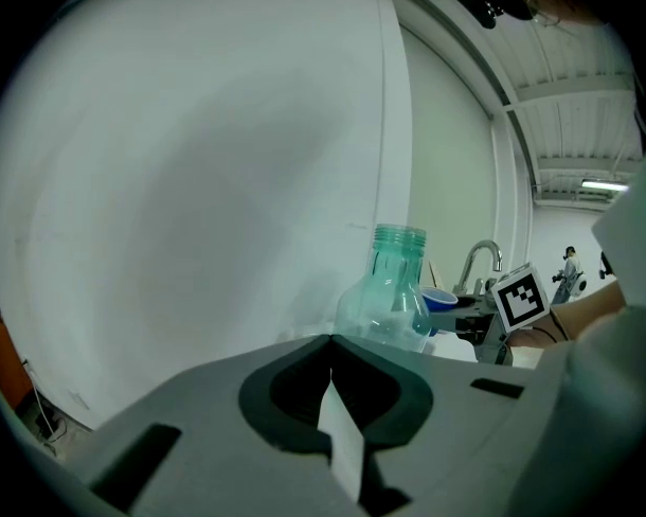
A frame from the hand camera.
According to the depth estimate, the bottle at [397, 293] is 7 inches from the camera.
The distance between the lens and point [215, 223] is 8 inches.
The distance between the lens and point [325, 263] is 11 inches.
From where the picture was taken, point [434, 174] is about 21 inches away.
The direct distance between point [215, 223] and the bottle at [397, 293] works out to 11 inches.
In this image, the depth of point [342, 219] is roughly 11 inches.
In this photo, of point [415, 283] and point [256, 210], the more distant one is point [256, 210].
